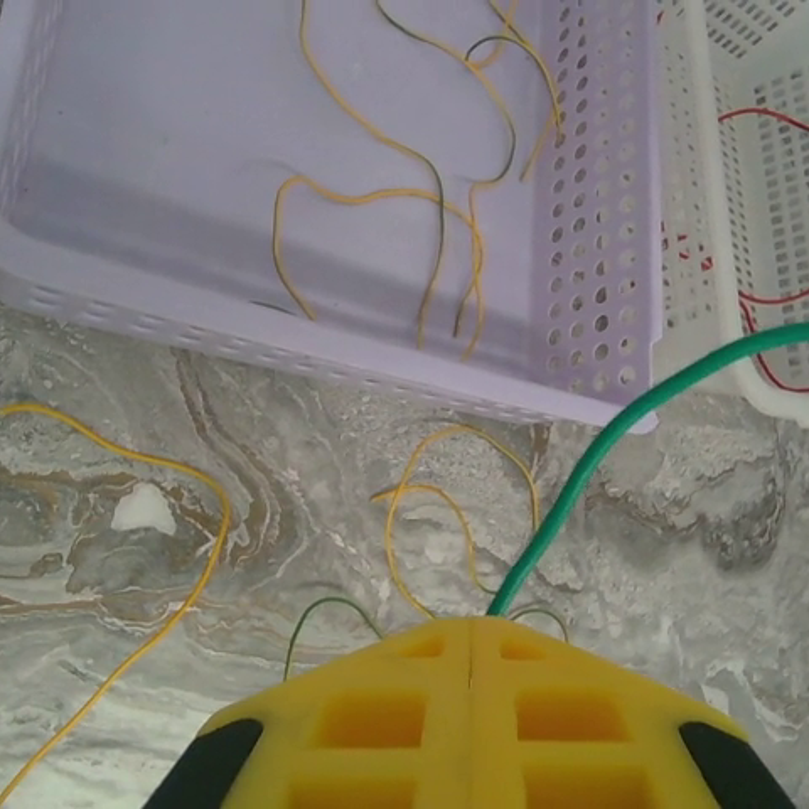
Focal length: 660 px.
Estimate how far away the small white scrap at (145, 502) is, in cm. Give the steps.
Real span ~ 1.6 cm
Opposite edges: (143, 528), (147, 482)
Apparent span = sqrt((147 - 143)**2 + (528 - 482)**2) = 46 px
Distance from the camera = focal length * real span / apparent span = 660 * 1.6 / 46 = 23.0 cm
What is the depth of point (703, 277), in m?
0.309
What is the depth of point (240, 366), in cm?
26.5
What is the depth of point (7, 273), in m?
0.152
